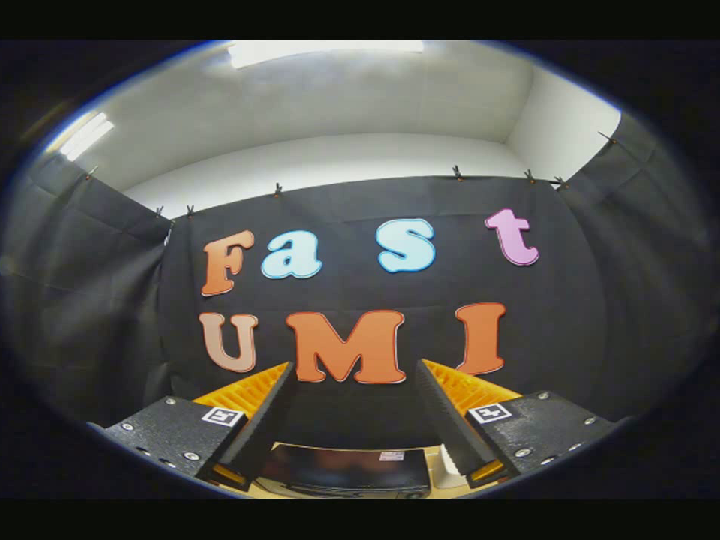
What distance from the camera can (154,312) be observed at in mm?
893

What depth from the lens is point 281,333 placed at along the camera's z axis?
2.604ft

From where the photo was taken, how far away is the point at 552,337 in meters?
0.63

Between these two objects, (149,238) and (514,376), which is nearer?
(514,376)

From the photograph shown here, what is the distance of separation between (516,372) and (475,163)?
2.17 meters

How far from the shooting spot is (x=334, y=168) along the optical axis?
1.97 metres

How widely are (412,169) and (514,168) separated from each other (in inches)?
45.68

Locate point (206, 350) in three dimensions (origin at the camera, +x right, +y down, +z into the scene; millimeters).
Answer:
(-643, 380, 831)

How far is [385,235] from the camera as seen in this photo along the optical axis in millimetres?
858

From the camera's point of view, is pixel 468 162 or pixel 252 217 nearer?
pixel 252 217

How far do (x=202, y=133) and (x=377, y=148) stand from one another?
1766 mm

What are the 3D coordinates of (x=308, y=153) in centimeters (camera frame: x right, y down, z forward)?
(-47.6, -126.4, 203.8)

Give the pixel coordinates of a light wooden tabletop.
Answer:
(434, 465)

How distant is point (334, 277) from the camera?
2.728 feet

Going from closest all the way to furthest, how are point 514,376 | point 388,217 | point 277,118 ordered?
point 514,376
point 388,217
point 277,118

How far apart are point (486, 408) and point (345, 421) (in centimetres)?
78.7

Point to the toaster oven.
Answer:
(343, 469)

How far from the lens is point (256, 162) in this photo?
6.572 feet

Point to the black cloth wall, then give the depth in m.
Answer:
(358, 285), 0.808 m

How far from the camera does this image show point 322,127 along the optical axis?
199.0 cm
